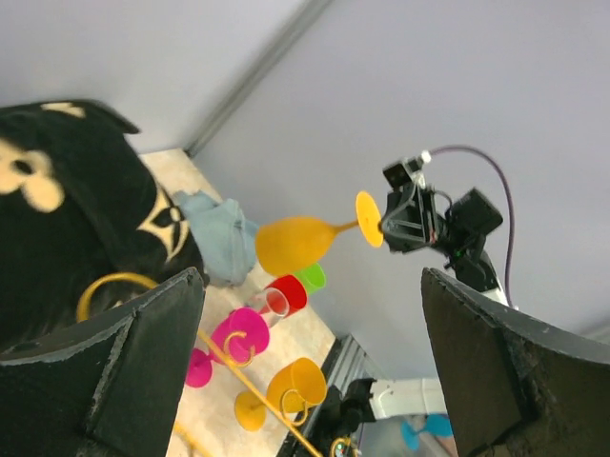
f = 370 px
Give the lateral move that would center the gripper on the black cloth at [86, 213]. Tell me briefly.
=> Estimate: 290 mm left.
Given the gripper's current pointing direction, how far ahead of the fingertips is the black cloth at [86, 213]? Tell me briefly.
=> I'd say 236 mm.
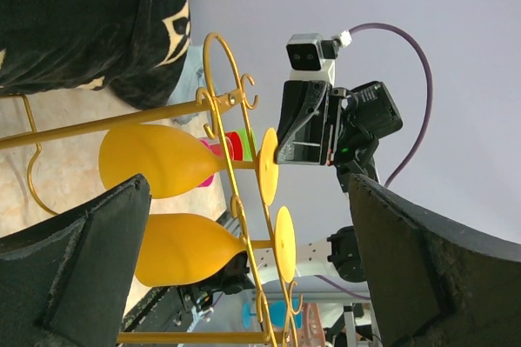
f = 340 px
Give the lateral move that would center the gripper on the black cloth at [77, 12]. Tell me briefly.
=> Estimate: 175 mm left.
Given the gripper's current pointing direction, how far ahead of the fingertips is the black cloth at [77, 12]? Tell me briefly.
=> I'd say 234 mm.
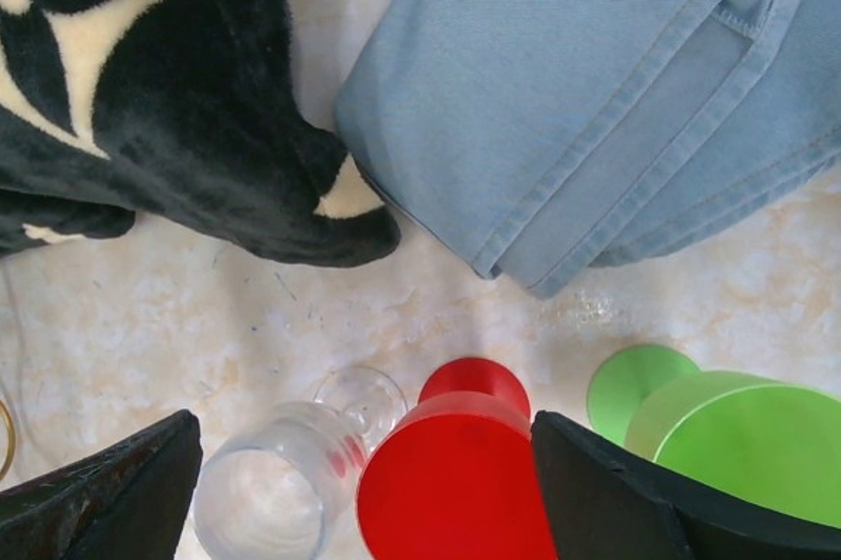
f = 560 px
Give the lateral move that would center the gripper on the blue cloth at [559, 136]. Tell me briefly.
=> Estimate: 104 mm right.
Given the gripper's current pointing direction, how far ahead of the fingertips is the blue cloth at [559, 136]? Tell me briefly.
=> I'd say 213 mm.
